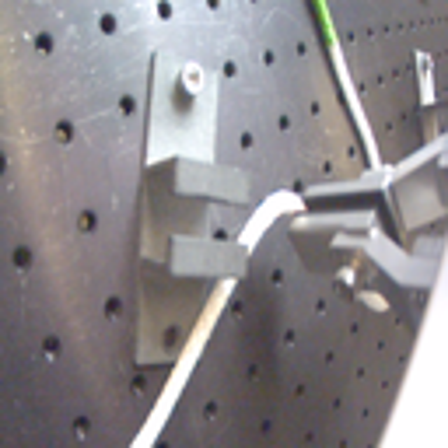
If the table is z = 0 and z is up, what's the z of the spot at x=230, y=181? 2.7 centimeters
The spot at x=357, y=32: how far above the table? 0.0 centimeters
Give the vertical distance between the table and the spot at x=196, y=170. 2.7 centimeters
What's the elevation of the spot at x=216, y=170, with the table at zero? 2.7 centimeters
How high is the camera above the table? 12.3 centimeters
